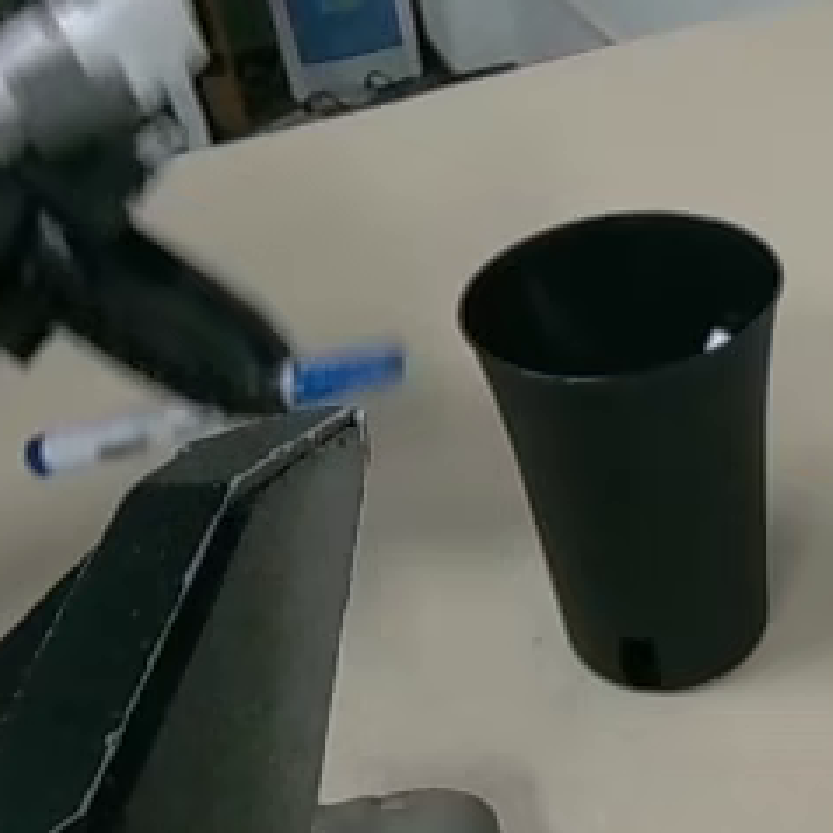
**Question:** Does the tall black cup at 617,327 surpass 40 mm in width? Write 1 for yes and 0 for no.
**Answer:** 1

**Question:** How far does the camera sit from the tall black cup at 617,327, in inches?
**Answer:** 14.7 in.

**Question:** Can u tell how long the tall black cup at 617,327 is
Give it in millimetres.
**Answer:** 123 mm.

